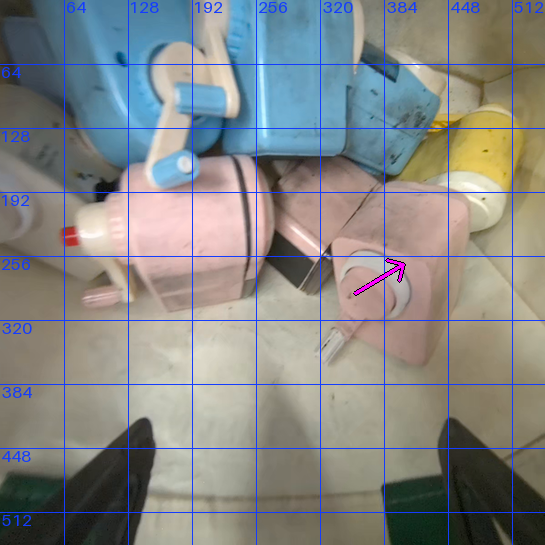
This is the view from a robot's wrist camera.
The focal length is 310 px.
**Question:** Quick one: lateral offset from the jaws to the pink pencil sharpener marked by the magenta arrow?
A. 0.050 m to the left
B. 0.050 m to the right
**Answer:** B.

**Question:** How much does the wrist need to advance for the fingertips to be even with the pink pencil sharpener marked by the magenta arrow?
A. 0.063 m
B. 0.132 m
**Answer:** A.

